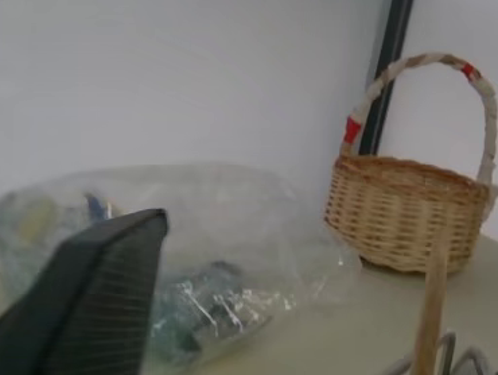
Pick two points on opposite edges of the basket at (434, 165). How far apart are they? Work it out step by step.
Actual span ≈ 20.1 cm
Opposite edges: (343, 139), (492, 182)
Span in the image = √((492 − 343)² + (182 − 139)²) = 155 px
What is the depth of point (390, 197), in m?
0.606
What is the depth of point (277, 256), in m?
0.471
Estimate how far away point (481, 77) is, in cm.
65.9
